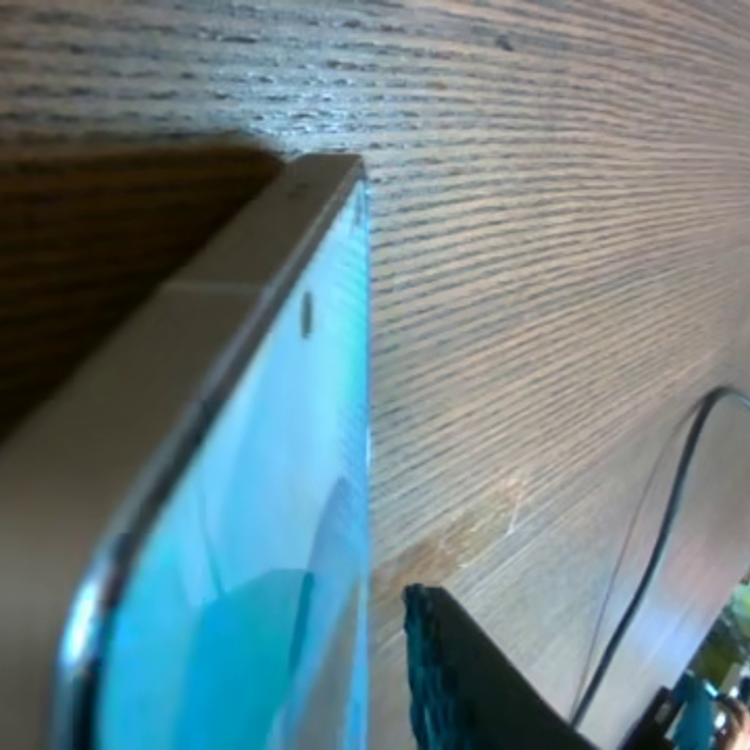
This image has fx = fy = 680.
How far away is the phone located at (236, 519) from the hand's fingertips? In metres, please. ~0.042 meters
